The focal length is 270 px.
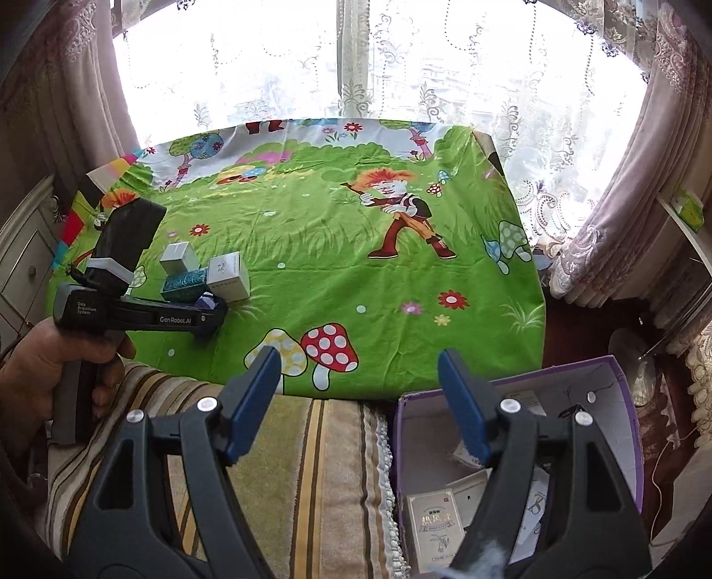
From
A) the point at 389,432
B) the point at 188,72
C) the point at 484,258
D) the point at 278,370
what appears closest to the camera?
the point at 278,370

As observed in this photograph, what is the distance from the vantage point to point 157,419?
61 mm

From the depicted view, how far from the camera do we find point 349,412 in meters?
0.22

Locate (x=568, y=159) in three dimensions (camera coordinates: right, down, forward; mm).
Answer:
(647, -365, 609)

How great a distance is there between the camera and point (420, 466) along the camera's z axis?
0.26m

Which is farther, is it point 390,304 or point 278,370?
point 390,304

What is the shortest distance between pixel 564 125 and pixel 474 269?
682 millimetres

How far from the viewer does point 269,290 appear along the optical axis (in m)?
0.32

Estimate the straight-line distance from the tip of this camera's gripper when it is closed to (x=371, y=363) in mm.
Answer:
136

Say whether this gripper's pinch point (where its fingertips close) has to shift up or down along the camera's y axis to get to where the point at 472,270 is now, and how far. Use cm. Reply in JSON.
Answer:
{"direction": "up", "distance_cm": 4.5}

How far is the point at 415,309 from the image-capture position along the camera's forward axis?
0.981ft

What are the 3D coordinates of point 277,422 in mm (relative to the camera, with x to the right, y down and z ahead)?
(-63, 111, 182)

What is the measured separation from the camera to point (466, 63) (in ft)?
1.61

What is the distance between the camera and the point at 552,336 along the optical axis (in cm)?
92.3

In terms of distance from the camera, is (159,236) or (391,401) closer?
(391,401)

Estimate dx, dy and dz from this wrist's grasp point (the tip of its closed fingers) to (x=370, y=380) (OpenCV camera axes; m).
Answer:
(0.008, 0.061, 0.115)

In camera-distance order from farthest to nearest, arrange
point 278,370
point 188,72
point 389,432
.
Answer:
point 188,72 > point 389,432 > point 278,370

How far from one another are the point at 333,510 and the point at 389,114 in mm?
767

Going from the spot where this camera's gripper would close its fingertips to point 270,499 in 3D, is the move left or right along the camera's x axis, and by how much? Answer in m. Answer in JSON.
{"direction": "left", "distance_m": 0.055}

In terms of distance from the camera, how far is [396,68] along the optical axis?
552 millimetres

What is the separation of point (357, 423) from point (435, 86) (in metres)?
0.72

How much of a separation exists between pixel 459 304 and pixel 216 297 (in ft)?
0.91

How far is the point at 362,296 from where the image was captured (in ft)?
1.02

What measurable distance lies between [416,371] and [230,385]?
0.20 m

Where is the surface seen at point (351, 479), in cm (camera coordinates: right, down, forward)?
(-0.6, 13.9, 15.0)

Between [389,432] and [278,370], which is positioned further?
[389,432]

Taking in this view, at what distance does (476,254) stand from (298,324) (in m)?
0.24
